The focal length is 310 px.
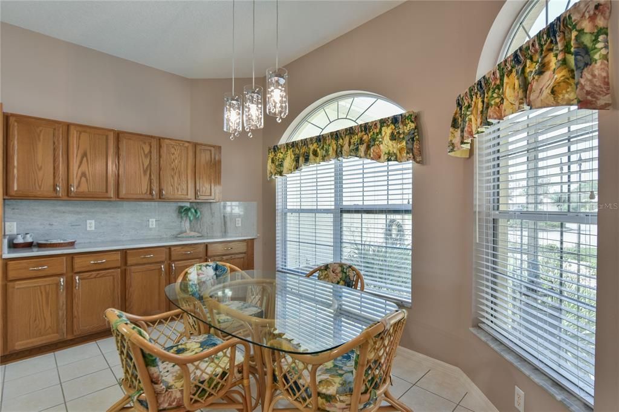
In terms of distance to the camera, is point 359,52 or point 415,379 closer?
point 415,379

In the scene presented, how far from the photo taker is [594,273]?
4.48 feet

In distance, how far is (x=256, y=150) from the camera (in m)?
4.36

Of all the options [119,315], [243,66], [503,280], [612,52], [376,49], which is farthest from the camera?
[243,66]

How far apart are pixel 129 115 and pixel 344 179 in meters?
2.65

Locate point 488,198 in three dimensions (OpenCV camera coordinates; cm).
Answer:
(121, -5, 213)

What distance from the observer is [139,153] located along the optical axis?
348cm

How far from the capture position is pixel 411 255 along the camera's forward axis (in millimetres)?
2697

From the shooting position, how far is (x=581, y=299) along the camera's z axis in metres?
1.43

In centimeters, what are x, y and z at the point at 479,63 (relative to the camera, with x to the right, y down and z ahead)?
(116, -98, 214)

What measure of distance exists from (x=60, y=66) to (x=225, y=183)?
83.0 inches

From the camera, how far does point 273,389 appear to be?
1.64 meters

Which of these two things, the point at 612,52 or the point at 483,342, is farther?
the point at 483,342

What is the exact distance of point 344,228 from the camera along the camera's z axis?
11.1ft

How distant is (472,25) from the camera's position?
7.20ft

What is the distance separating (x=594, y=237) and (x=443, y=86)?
1.49 m

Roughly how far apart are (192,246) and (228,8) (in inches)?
97.0

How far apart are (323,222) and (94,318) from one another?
247cm

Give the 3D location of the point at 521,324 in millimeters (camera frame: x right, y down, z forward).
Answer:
(1237, 694, 1829)

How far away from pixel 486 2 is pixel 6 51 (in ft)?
13.6

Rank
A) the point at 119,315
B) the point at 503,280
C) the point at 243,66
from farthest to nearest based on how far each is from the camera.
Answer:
the point at 243,66 > the point at 503,280 > the point at 119,315

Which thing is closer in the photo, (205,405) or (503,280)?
(205,405)

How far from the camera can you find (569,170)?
5.00 feet
